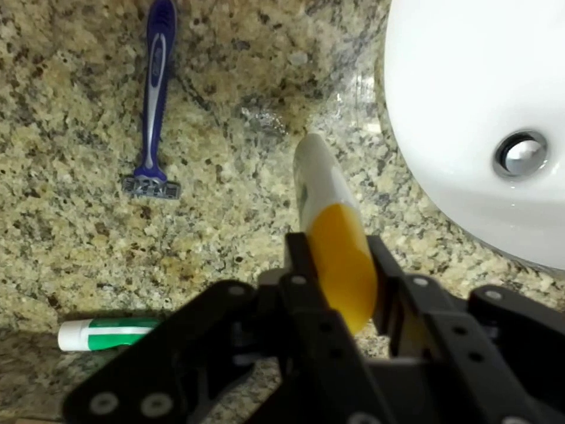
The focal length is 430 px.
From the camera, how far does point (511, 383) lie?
82 mm

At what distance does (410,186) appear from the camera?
307mm

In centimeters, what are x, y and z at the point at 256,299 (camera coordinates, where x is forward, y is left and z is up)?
(12.1, 0.7, -2.5)

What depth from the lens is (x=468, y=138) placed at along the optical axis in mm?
321

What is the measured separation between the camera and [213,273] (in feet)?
1.099

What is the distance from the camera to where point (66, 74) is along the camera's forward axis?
265 mm

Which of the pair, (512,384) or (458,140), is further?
(458,140)

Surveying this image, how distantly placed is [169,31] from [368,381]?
0.748 ft

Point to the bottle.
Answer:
[322, 188]

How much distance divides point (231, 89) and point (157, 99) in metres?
0.047

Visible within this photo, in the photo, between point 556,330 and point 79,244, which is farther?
point 79,244

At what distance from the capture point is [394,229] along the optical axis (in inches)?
12.64

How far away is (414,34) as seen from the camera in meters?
0.273

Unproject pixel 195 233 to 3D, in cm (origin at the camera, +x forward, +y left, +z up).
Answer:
(31.9, 6.5, -1.6)

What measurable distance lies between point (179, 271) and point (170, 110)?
0.125m

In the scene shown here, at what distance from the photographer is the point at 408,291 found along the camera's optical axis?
127 millimetres

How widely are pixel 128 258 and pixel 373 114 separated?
208mm

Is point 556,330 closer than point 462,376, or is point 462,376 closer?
point 462,376
